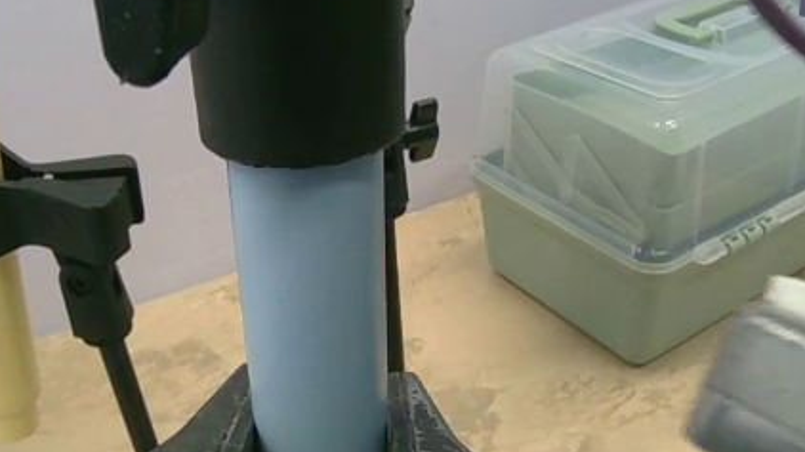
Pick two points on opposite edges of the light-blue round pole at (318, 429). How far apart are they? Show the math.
Real span ≈ 1.7 cm
Edges: (259, 432), (386, 426)
Apparent span = sqrt((386 - 259)^2 + (432 - 426)^2) = 127 px
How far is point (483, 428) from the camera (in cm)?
60.8
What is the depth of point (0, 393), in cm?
34.6
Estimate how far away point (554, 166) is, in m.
0.628
